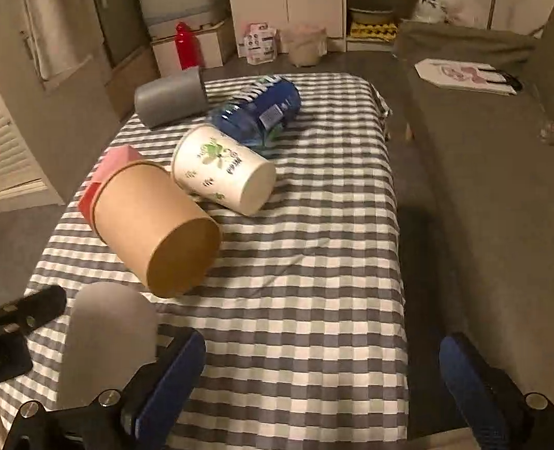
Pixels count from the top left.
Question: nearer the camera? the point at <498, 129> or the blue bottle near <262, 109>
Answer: The blue bottle near <262, 109>

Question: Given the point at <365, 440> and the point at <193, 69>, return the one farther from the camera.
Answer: The point at <193, 69>

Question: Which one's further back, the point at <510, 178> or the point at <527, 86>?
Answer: The point at <527, 86>

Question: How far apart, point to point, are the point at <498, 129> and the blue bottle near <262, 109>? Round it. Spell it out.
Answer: Twenty-seven inches

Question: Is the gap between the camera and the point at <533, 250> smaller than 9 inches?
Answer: No

